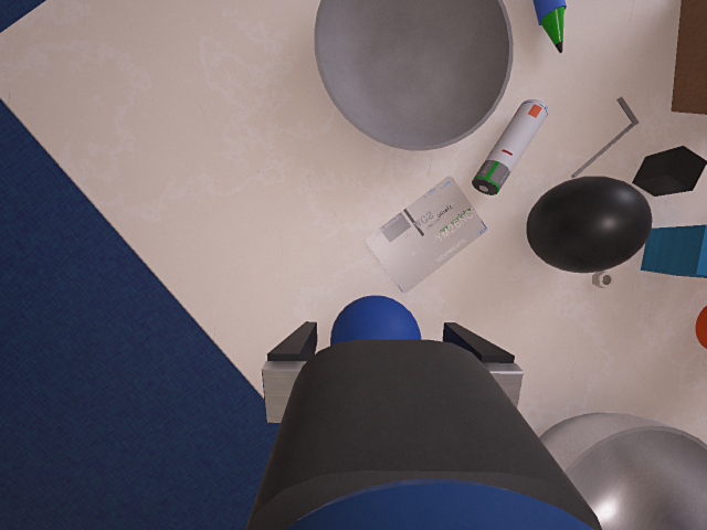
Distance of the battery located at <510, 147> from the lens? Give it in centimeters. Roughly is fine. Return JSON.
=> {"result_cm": 20}
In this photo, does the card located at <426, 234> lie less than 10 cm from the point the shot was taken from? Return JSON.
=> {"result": false}
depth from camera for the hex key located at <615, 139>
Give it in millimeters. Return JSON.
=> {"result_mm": 224}
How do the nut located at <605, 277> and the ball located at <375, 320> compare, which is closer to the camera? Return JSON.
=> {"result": "ball"}
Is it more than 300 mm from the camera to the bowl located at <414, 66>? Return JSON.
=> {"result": false}
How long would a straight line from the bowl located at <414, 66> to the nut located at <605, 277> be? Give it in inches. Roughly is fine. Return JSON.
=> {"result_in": 9}
